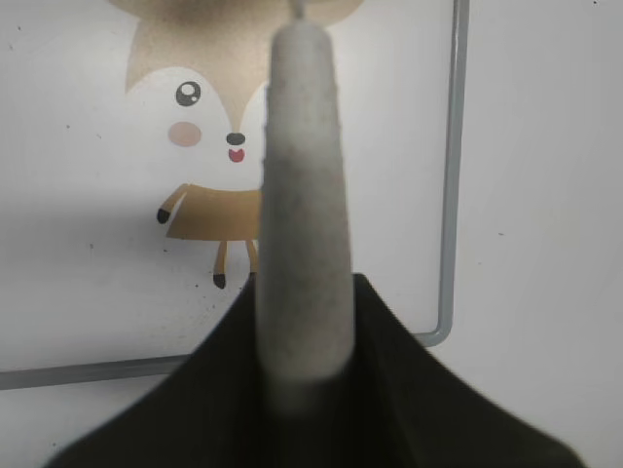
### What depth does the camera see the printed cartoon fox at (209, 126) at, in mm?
The printed cartoon fox at (209, 126) sits about 212 mm away.

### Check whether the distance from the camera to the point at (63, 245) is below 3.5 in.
No.

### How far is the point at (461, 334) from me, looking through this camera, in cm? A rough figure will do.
26 cm, roughly.

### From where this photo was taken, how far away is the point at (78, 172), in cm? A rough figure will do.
The camera is 20 cm from the point at (78, 172).

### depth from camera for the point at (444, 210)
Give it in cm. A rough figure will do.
24 cm, roughly.

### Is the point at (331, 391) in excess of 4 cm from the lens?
Yes.

